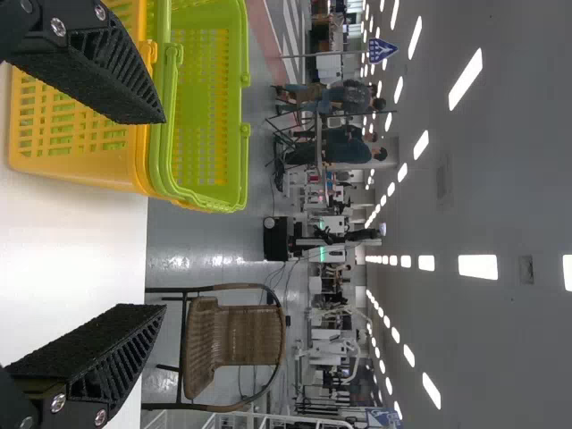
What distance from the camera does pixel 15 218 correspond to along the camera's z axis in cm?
41.3

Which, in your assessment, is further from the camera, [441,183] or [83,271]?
[441,183]

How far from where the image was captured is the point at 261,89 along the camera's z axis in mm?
4740

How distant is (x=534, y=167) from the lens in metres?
3.045

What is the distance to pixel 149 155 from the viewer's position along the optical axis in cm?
33.0

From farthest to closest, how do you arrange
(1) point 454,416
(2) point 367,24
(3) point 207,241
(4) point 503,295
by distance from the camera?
(2) point 367,24 > (1) point 454,416 > (4) point 503,295 > (3) point 207,241

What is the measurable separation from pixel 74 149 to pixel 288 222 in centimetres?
443.0

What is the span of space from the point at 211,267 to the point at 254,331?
3.476 ft

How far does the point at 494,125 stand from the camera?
149.15 inches

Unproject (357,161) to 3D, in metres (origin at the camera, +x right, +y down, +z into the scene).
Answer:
(1.113, -0.851, 5.853)

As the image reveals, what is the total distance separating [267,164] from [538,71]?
3.191 metres

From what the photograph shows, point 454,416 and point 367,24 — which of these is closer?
point 454,416

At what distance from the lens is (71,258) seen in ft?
1.632

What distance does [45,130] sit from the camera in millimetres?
378

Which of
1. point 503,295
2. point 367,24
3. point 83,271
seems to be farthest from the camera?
point 367,24

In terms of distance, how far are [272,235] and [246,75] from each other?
4038 mm

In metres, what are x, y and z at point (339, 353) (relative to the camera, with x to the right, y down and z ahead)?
(1.025, 2.947, 7.320)

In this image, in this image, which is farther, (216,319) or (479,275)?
(479,275)

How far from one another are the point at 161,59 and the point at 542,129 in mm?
3457

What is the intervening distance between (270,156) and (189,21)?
4.631m

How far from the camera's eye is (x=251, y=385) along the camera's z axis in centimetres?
400.4

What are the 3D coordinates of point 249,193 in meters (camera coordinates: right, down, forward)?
(-0.457, -0.217, 4.029)

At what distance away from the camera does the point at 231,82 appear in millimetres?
581
